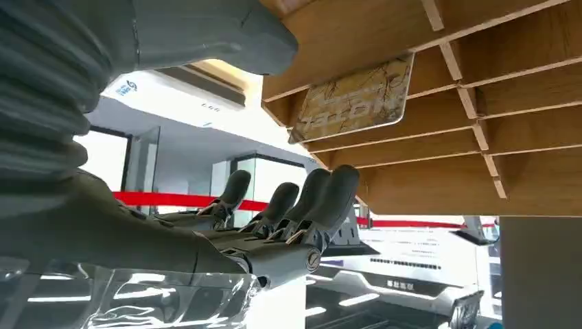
[request] Work out how far the card @ 353,103 is from the camera's viewpoint. Use cm. No need to be exact. Format: JSON
[reply] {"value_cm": 13}
[request] depth check: the spot at pixel 480,18 beyond the spot at pixel 538,248? Format: JSON
[reply] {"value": false}
[request] From where this photo was taken, how far away is the spot at pixel 233,148 (cm)? No need to be exact. Format: JSON
[reply] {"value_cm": 356}
[request] I want to know how far the spot at pixel 491,188 is from the camera. Use cm. No need to be exact. Format: JSON
[reply] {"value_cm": 20}
[request] What's the camera depth reading for the spot at pixel 375,172 (cm)? No need to be exact. Format: JSON
[reply] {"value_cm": 26}
[request] How far is the spot at pixel 311,56 from me, looking through this camera (cm)? No need to be exact. Format: JSON
[reply] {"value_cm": 16}
[request] Compute the depth of the spot at pixel 300,27 in camera coordinates. Use cm. No need to be exact. Format: JSON
[reply] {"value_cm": 17}
